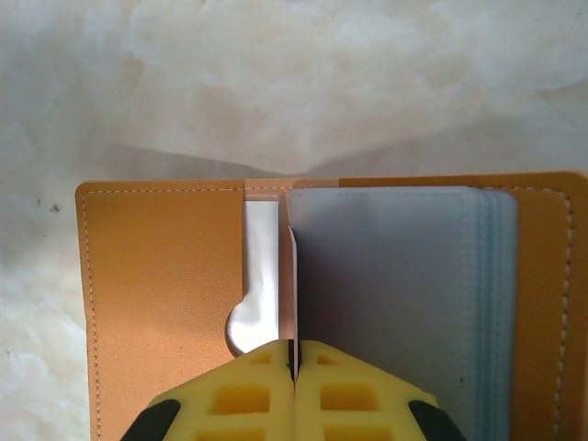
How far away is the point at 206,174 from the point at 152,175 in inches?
0.97

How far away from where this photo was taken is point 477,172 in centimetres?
10.6

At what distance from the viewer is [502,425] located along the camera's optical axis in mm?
93

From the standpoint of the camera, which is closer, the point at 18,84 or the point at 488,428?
the point at 488,428

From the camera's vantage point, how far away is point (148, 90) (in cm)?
13.9

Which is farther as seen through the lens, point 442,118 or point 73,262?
point 73,262

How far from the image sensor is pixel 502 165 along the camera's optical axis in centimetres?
10.4

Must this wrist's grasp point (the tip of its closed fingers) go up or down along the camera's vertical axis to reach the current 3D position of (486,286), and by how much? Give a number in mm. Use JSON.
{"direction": "up", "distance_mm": 21}

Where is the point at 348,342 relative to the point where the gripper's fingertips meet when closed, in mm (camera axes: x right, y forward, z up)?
(15, 11, 1)

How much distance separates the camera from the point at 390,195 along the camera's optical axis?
95 millimetres

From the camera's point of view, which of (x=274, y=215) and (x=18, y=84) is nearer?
(x=274, y=215)

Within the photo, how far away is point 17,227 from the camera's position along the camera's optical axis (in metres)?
0.168

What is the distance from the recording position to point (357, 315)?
102 mm

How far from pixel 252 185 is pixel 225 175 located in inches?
0.68

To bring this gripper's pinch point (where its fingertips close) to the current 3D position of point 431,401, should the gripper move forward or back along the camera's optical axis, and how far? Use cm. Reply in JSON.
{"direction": "back", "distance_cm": 3.0}

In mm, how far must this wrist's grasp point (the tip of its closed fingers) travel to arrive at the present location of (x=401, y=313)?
30

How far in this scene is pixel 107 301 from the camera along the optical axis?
0.126 metres

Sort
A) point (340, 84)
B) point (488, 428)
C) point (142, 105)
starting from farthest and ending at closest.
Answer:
1. point (142, 105)
2. point (340, 84)
3. point (488, 428)

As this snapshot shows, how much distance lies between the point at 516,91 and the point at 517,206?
37mm

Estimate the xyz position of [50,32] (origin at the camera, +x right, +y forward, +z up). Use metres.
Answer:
(-0.103, 0.151, 0.081)

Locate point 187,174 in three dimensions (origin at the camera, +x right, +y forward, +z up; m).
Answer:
(-0.040, 0.137, 0.019)

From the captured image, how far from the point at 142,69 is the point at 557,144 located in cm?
14.3

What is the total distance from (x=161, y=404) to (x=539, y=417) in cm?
9.1

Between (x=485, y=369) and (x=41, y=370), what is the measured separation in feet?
0.631

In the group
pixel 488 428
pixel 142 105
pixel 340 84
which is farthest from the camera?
pixel 142 105

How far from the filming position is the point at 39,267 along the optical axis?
167mm

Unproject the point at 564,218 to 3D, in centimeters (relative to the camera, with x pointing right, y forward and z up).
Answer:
(6.3, 8.3, 0.1)
